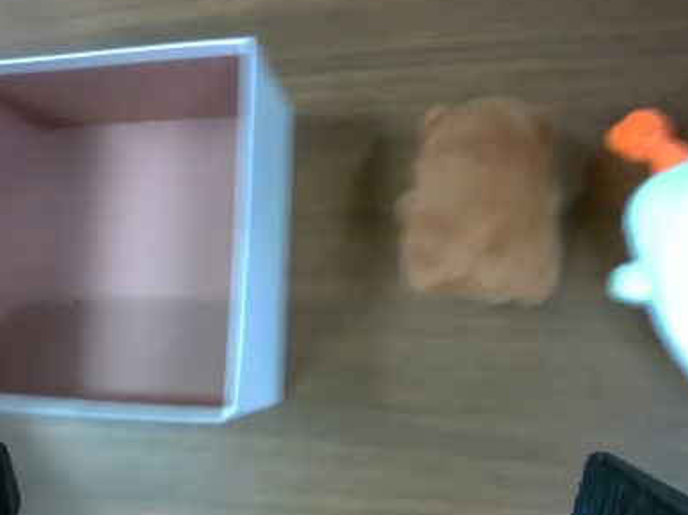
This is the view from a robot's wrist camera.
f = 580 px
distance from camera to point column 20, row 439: 36.7cm
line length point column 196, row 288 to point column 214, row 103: 11.9cm
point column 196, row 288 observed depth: 36.8cm
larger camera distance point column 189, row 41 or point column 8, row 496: point column 189, row 41
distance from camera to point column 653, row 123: 33.1cm
